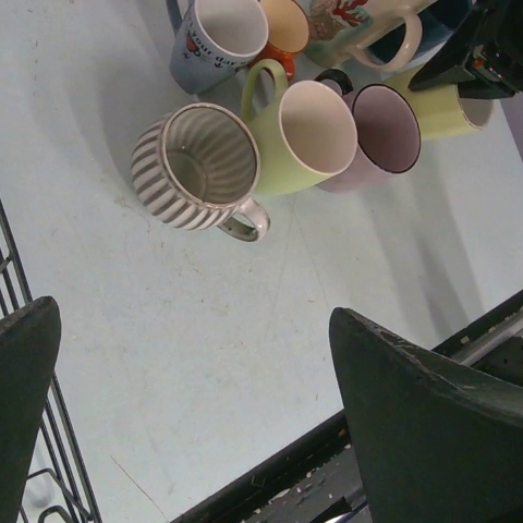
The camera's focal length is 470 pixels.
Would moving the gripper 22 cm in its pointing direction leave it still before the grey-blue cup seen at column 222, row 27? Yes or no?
Yes.
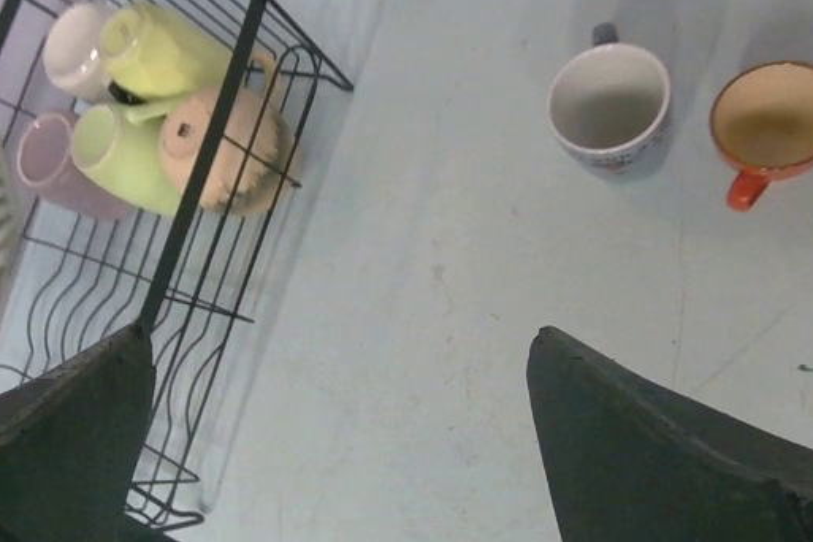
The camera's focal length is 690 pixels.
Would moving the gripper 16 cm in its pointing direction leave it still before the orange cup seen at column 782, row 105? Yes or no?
Yes.
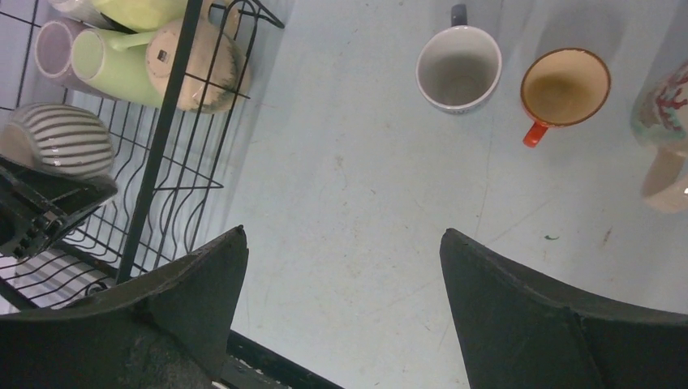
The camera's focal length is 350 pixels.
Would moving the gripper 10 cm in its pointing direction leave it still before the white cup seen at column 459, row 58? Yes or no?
Yes.
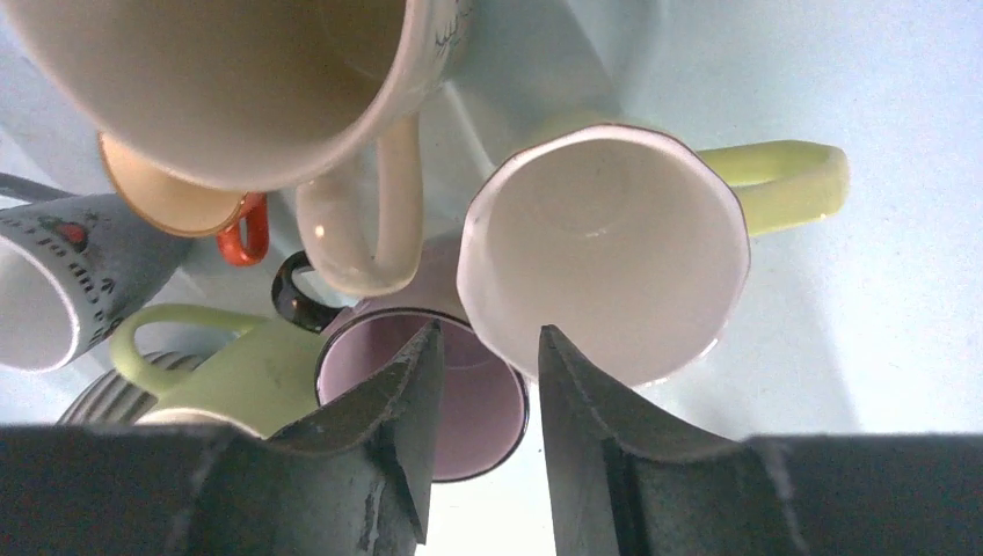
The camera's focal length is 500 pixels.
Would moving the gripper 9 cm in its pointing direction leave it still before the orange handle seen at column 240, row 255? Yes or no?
No.
